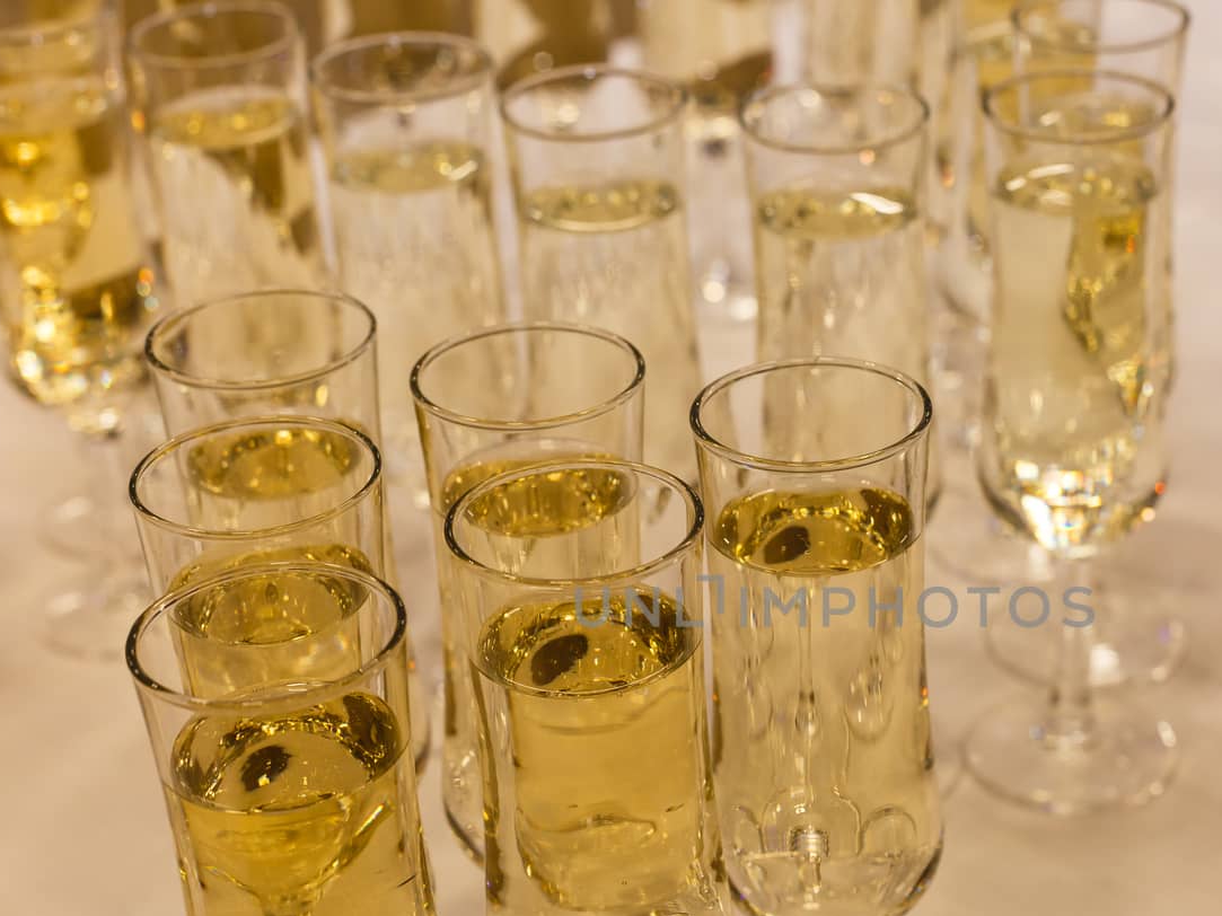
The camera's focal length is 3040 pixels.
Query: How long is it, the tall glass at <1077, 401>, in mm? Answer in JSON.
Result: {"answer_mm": 178}
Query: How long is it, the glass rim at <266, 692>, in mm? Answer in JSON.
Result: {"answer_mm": 50}
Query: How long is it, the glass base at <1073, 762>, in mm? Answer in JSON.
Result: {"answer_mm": 53}
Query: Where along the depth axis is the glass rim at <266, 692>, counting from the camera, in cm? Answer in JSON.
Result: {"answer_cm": 54.5}
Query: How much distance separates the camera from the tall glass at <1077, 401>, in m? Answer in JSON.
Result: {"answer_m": 0.725}
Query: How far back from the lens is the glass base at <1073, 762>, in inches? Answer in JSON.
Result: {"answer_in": 30.2}
